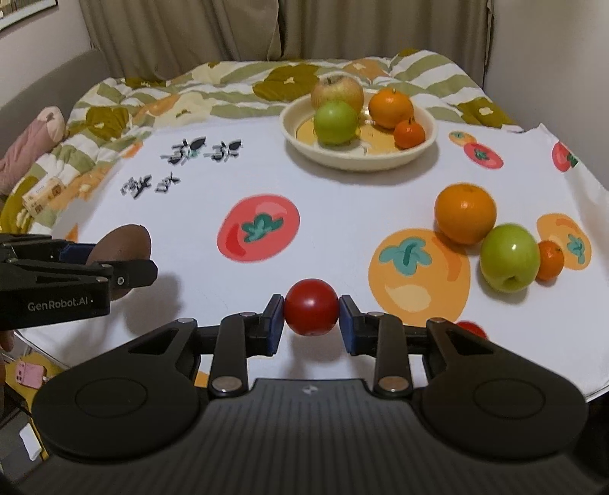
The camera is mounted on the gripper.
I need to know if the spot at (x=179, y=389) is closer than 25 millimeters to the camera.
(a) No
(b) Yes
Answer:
a
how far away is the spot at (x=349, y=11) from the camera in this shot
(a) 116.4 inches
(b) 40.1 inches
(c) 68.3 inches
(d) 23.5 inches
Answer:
b
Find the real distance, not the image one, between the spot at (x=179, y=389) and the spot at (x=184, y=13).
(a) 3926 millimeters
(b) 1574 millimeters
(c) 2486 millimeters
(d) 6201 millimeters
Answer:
b
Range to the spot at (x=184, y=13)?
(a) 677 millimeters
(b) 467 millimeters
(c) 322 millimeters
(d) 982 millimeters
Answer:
d
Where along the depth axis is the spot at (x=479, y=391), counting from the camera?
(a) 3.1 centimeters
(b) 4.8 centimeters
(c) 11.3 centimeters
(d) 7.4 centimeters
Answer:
b
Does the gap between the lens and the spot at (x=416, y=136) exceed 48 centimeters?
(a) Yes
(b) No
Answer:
b
